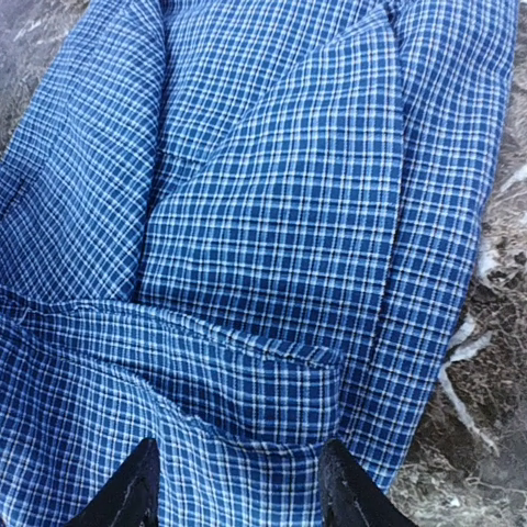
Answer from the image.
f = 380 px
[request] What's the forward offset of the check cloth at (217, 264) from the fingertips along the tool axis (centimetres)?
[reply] ~7.4 cm
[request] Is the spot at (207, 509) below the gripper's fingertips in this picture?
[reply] yes
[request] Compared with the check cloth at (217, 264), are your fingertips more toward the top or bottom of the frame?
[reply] bottom
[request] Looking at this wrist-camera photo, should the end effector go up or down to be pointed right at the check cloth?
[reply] up
